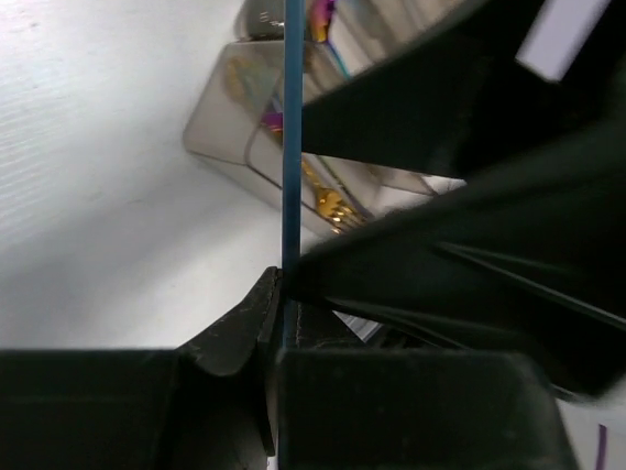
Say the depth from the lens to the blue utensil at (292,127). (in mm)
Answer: 118 millimeters
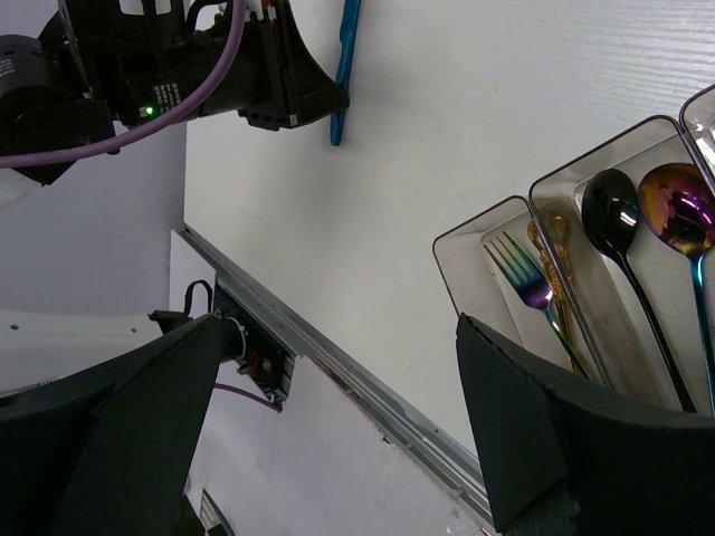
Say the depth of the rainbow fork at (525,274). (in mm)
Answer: 321 millimeters
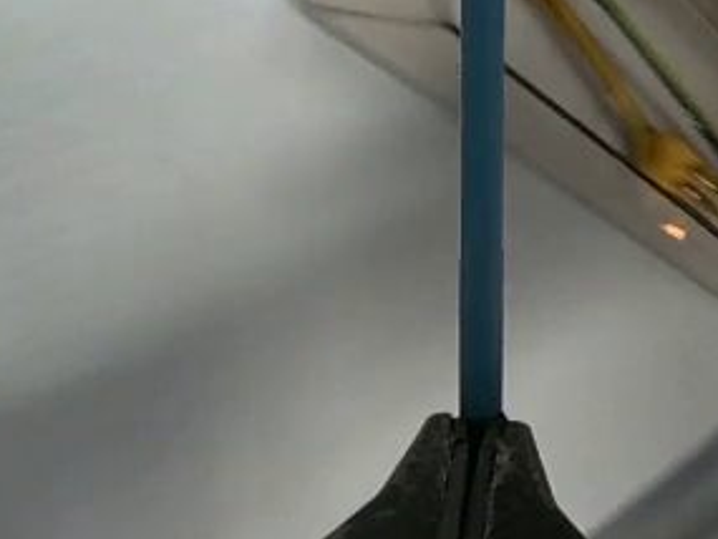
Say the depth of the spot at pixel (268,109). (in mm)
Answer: 253 millimeters
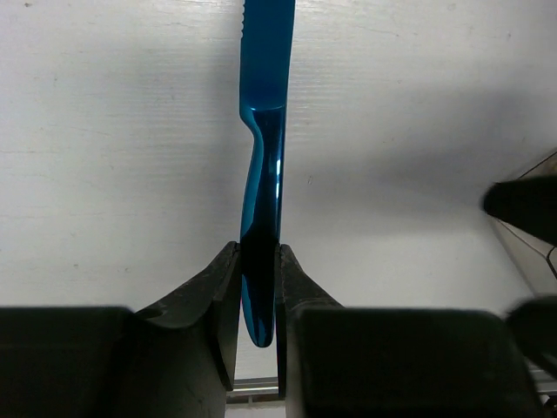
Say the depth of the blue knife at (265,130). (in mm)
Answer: 136 millimeters
